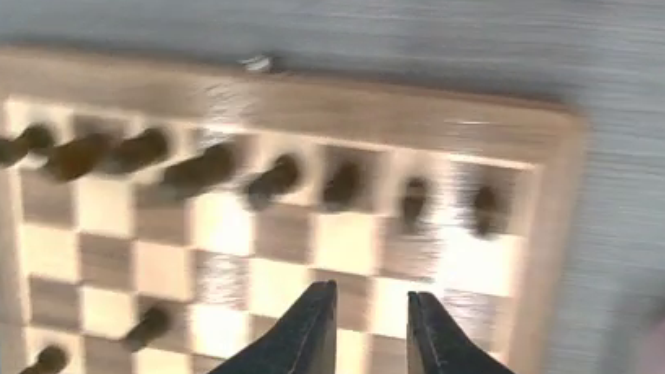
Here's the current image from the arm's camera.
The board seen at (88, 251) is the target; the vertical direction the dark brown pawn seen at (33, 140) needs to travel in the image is down.
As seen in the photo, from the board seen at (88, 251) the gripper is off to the right.
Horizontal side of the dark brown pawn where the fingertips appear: right
